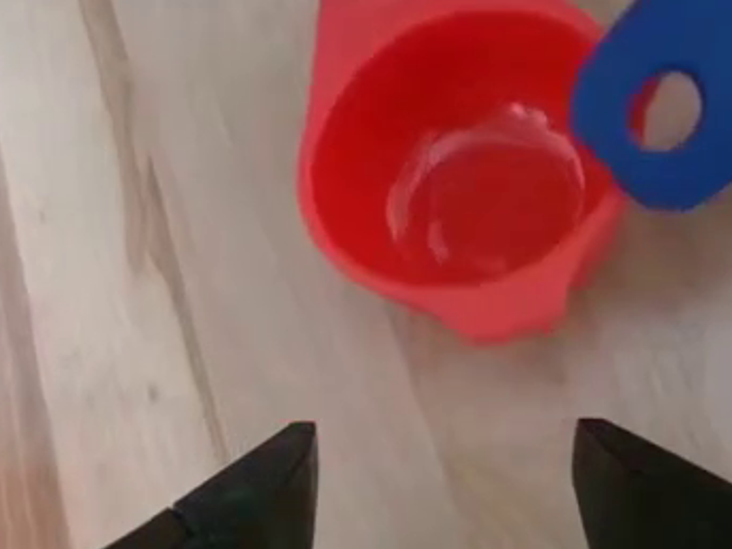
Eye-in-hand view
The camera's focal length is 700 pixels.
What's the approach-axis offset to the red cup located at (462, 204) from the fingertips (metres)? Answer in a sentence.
The remaining forward travel before the fingers are even with the red cup located at (462, 204) is 0.043 metres.
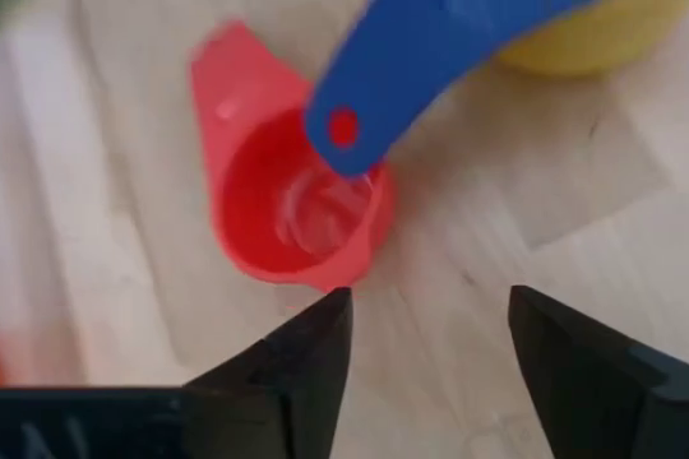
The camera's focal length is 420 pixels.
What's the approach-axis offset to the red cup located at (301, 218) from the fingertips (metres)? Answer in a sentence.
The remaining forward travel before the fingers are even with the red cup located at (301, 218) is 0.046 metres.
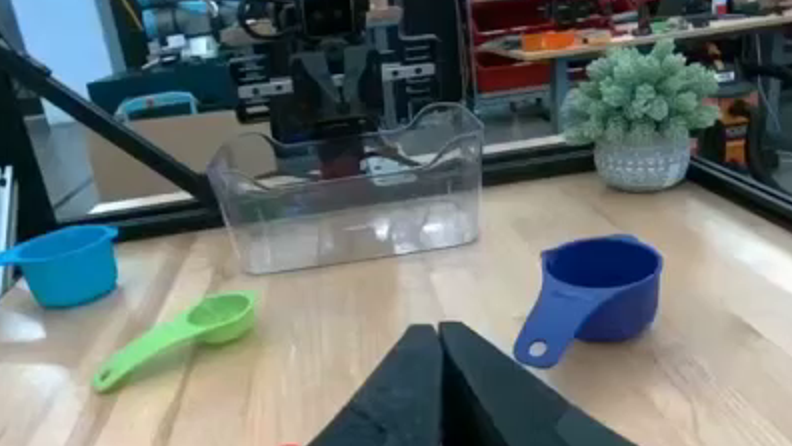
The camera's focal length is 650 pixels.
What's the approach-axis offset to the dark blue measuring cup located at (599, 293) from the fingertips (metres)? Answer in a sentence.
The remaining forward travel before the fingers are even with the dark blue measuring cup located at (599, 293) is 0.256 metres.
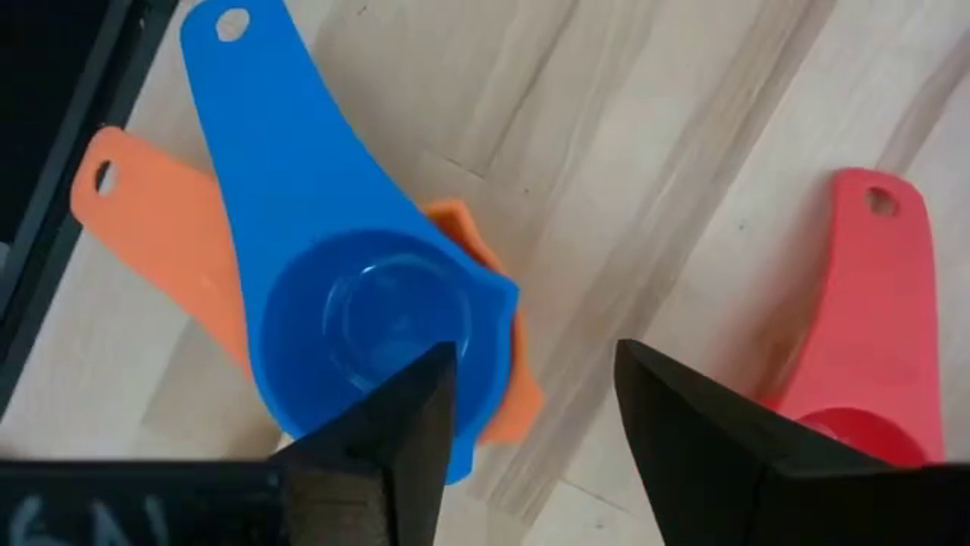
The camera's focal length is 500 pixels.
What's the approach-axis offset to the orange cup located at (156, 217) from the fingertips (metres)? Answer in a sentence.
The remaining forward travel before the fingers are even with the orange cup located at (156, 217) is 0.035 metres.
